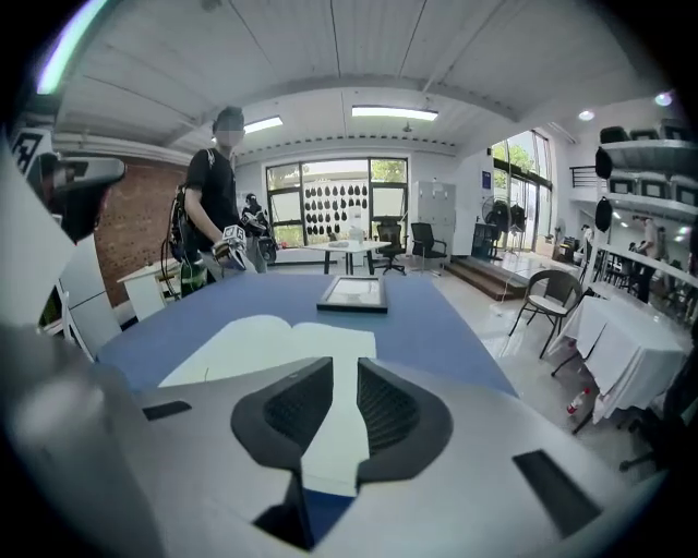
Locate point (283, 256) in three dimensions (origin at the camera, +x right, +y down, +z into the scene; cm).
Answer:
(-171.7, -53.8, 419.6)

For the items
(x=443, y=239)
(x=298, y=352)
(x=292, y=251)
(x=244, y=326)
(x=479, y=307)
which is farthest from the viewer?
(x=292, y=251)

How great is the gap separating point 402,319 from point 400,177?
14.228ft

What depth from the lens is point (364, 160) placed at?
350.4 cm

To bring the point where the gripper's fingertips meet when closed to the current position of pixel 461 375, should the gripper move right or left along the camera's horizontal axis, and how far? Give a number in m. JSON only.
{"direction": "right", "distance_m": 0.163}

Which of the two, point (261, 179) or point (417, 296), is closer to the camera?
point (417, 296)

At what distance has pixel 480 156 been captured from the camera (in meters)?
3.079

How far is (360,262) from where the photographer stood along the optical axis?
12.957 ft

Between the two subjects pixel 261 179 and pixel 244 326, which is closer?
pixel 244 326

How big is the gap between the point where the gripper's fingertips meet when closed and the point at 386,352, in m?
0.162

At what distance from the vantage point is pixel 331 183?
3.737m

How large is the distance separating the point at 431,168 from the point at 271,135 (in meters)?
3.674

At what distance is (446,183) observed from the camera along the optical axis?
3012 millimetres

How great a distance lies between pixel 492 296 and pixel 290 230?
4.586 metres

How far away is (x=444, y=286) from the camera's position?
8.469 ft

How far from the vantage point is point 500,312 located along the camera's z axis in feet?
5.543

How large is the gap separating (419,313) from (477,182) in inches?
200.58

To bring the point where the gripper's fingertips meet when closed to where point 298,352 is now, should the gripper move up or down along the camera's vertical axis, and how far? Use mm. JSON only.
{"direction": "down", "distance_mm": 65}

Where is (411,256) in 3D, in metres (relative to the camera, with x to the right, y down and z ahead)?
(1.487, -0.473, 3.693)

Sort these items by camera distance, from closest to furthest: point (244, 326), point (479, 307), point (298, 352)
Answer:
point (298, 352)
point (244, 326)
point (479, 307)

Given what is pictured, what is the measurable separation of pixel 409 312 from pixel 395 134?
4.097 m

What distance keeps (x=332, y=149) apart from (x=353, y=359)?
4345mm

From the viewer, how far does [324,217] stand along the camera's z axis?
402.5 centimetres

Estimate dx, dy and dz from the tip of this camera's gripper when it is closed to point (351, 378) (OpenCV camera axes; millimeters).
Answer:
(12, 81, 90)

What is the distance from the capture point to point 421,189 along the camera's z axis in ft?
10.061

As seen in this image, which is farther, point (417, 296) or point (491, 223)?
point (491, 223)

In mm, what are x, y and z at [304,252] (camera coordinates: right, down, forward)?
(-1106, -635, 4148)
